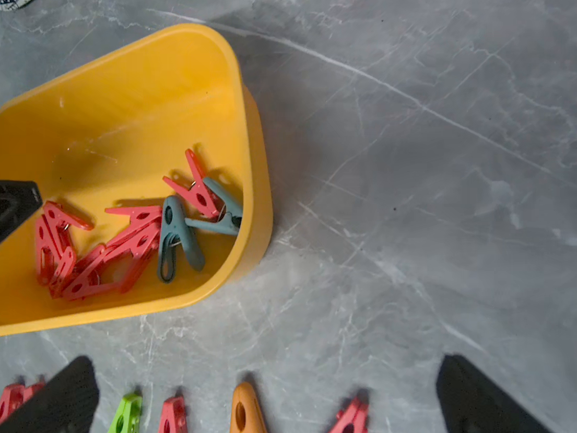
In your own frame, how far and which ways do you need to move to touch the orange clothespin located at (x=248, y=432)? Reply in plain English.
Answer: Shift 0.5 cm left, 12.7 cm down and 5.7 cm forward.
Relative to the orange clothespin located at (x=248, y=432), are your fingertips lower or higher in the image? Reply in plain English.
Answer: The fingertips are higher in the image.
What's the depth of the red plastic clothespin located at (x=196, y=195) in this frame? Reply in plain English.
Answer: Roughly 25.6 cm.
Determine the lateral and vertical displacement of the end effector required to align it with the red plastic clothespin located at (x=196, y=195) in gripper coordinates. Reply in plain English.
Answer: The in-plane displacement from the gripper axis to the red plastic clothespin located at (x=196, y=195) amounts to 4.5 cm left and 3.8 cm down.
